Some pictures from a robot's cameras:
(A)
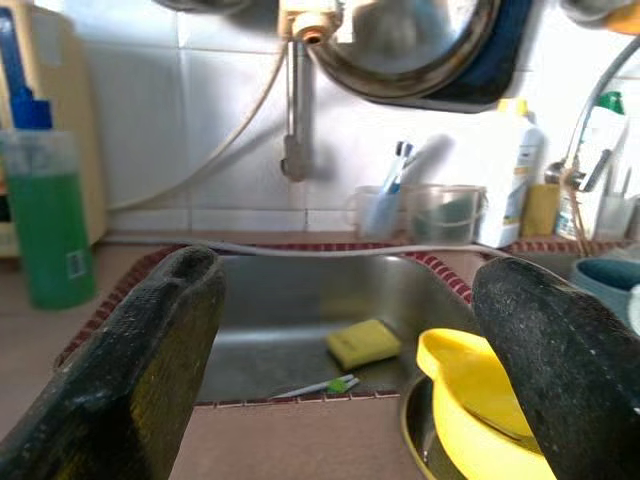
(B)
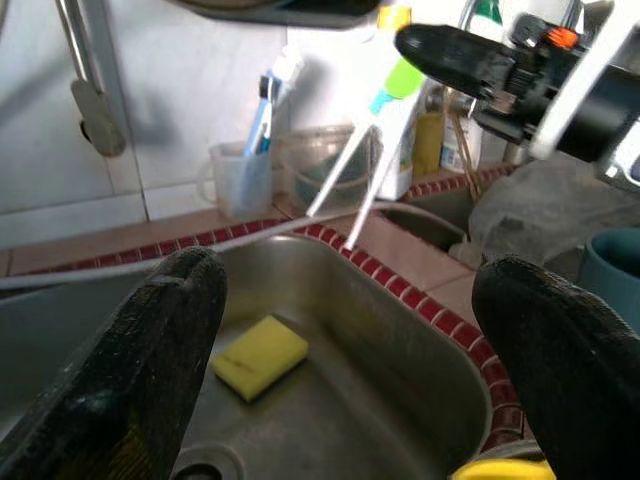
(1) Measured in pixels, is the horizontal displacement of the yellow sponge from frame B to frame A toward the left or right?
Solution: right
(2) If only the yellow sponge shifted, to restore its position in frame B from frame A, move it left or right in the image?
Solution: left
